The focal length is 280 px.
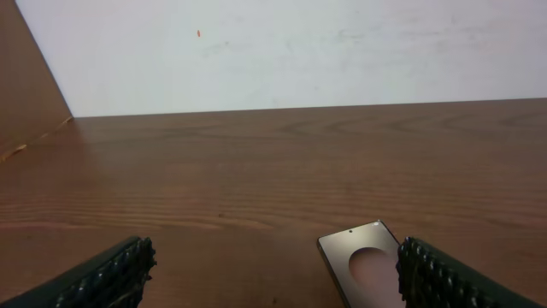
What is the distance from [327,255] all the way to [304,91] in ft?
1.31

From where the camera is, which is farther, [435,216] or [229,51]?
[229,51]

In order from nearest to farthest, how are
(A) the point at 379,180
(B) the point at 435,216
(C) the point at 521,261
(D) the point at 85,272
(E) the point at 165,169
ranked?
(D) the point at 85,272
(C) the point at 521,261
(B) the point at 435,216
(A) the point at 379,180
(E) the point at 165,169

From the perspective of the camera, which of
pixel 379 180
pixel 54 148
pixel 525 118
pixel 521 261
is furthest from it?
pixel 54 148

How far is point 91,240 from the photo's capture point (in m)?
0.33

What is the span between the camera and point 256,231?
12.59 inches

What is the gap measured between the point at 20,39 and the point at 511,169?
88.2cm

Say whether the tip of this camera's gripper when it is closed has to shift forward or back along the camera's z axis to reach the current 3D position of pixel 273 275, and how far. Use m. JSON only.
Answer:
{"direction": "forward", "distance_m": 0.175}

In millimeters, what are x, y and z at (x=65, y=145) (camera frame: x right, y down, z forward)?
(-417, -18, 544)

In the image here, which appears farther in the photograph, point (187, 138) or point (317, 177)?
point (187, 138)

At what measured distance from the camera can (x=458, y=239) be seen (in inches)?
11.31

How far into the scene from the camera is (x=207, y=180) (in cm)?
41.2

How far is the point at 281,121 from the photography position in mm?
562

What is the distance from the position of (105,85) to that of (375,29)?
58.6 centimetres

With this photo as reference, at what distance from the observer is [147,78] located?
605 millimetres

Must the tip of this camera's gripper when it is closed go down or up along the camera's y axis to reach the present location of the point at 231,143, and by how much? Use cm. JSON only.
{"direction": "up", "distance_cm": 5.3}

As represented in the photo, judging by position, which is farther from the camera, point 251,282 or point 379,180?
point 379,180

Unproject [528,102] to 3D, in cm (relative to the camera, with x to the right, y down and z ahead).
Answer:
(50.6, -10.4, 55.0)

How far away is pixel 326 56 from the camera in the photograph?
556mm

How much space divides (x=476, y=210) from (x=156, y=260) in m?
0.36

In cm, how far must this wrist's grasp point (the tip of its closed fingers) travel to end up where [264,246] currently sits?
21.5

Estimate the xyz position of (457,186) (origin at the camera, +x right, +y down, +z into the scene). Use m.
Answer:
(0.235, 0.041, 0.355)

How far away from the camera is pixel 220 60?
1.891ft

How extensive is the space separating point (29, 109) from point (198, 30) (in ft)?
1.25

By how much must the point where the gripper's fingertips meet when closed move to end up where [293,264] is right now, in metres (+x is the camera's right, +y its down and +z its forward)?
(0.019, 0.077, 0.183)

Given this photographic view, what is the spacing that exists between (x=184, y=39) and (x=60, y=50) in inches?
10.87

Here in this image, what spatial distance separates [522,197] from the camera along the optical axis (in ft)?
1.08
